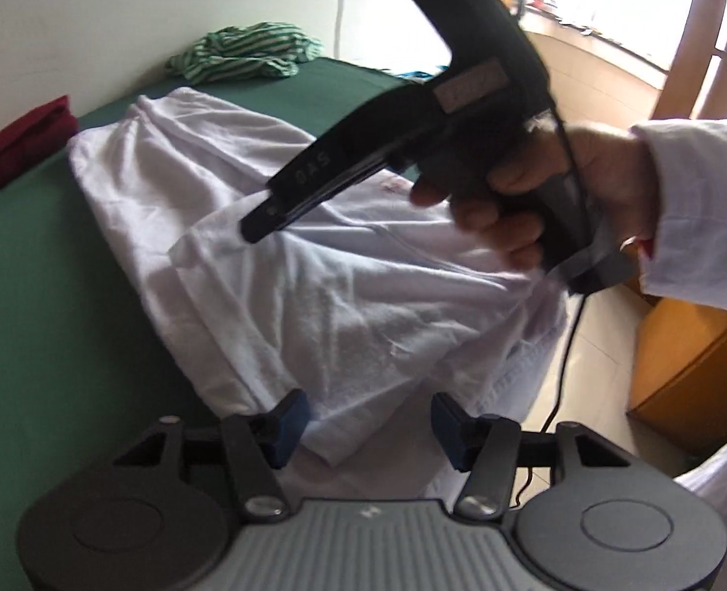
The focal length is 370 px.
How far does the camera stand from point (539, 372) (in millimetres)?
198

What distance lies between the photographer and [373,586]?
40 millimetres

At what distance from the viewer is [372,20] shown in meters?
0.89

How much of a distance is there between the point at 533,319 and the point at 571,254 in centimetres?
5.7

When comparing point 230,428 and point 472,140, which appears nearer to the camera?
point 230,428

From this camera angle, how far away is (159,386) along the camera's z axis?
0.17 m

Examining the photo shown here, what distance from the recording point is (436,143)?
0.475ft

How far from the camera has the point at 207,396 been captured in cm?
15.9

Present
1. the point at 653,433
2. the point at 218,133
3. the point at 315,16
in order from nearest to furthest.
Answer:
1. the point at 218,133
2. the point at 315,16
3. the point at 653,433

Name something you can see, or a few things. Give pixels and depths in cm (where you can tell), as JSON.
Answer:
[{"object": "green table", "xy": [44, 289]}, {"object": "white garment", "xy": [312, 299], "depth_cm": 19.6}]

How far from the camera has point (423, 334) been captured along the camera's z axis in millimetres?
183

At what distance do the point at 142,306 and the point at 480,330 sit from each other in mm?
208

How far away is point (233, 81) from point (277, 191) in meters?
0.52

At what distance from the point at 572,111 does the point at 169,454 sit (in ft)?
9.65

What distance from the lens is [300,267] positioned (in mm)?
210

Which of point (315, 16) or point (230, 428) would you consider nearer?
point (230, 428)

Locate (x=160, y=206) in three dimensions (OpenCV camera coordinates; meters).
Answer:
(-0.173, -0.078, 0.269)

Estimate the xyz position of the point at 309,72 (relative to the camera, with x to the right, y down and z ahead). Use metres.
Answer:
(-0.097, -0.402, 0.561)
